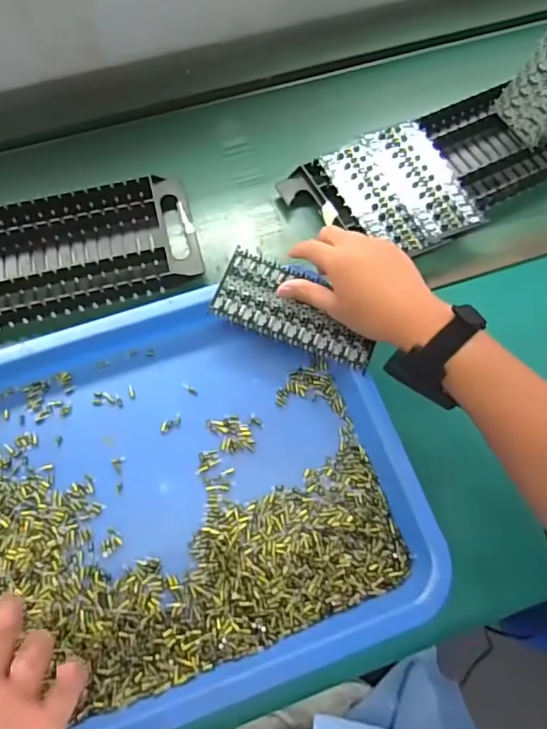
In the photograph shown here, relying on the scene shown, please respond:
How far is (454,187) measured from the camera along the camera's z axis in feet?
1.98

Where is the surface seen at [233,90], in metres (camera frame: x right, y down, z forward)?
(-0.055, -0.371, 0.685)

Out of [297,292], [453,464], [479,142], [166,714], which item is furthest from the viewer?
[479,142]

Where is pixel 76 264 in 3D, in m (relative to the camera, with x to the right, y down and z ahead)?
(-0.218, -0.112, 0.574)

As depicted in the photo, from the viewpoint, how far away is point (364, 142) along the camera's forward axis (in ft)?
2.04

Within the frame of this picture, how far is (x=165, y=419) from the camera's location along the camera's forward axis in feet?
1.72

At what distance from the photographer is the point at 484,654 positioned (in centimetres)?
74.9

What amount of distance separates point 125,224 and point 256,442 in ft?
0.99

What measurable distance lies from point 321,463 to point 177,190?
0.36m

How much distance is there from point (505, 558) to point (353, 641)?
174 millimetres

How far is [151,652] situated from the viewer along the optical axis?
462 millimetres

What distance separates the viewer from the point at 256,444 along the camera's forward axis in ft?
1.72

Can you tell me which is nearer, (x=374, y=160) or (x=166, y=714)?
(x=166, y=714)

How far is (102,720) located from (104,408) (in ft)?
0.82

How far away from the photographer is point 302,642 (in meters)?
0.47

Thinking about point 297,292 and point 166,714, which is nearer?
point 166,714

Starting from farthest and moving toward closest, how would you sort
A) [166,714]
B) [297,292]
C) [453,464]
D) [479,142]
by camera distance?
[479,142], [453,464], [297,292], [166,714]

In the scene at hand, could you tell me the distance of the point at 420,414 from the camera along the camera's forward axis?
59.8cm

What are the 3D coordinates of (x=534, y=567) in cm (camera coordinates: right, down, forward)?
(23.4, 17.9, 51.5)

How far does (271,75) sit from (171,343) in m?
0.40

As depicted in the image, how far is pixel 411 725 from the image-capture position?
1.709ft

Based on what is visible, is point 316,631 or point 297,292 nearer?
point 316,631

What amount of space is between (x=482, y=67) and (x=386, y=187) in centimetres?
23.3
